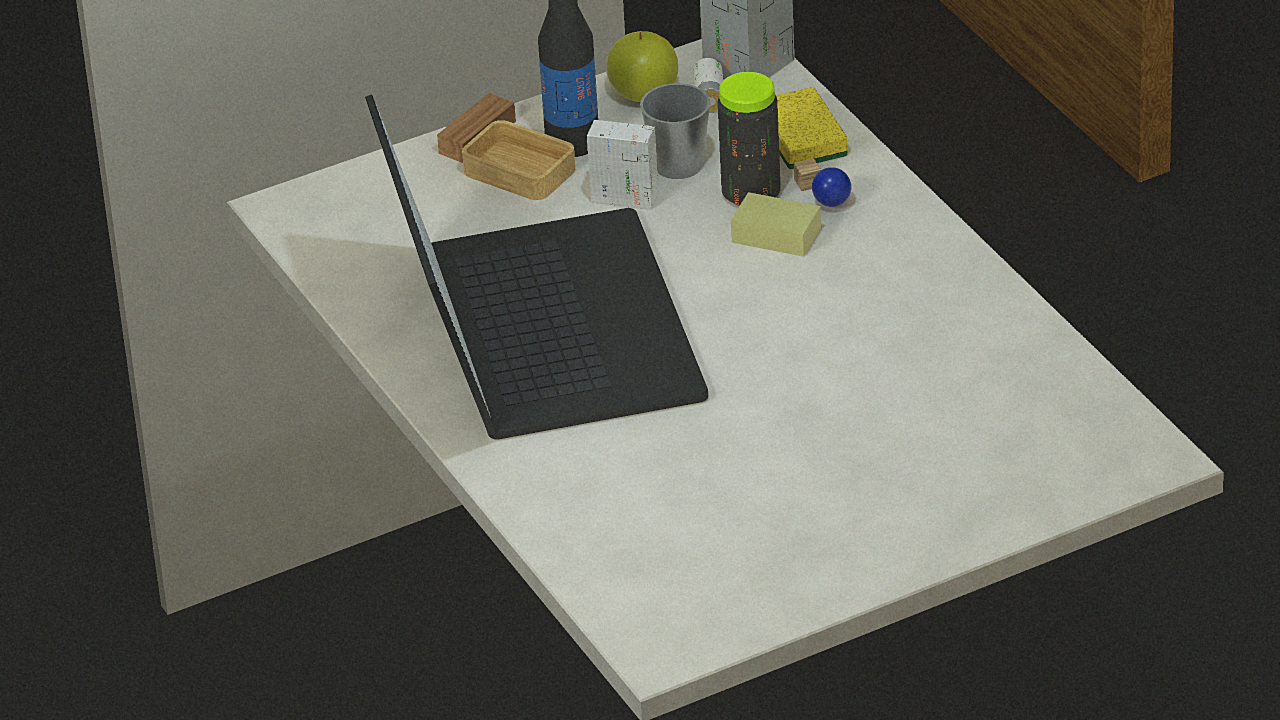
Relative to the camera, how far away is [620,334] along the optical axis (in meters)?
5.15

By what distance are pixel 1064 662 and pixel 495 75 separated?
99.4cm

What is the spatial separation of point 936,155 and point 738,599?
213.1cm

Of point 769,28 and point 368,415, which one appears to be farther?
point 368,415

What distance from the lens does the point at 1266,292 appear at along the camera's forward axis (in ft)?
21.59

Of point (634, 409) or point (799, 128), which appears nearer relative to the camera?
point (634, 409)

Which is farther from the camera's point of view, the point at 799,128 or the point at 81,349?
the point at 81,349

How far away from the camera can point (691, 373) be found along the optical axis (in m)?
5.09

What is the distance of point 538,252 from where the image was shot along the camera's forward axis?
207.29 inches

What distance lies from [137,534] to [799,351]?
1435mm

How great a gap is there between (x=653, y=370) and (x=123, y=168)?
0.94 metres

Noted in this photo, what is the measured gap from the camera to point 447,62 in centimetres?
590.9

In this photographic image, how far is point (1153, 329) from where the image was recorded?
653.0 centimetres

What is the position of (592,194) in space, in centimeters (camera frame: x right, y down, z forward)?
(-5.1, -17.9, 534.6)

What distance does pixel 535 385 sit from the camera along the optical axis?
5085 mm

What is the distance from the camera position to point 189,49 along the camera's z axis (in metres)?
5.71

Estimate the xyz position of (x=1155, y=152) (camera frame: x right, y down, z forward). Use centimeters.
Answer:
(70.7, -28.4, 676.9)

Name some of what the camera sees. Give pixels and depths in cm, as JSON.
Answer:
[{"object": "tray", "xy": [518, 160], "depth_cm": 541.8}, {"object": "box", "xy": [622, 164], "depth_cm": 531.0}]
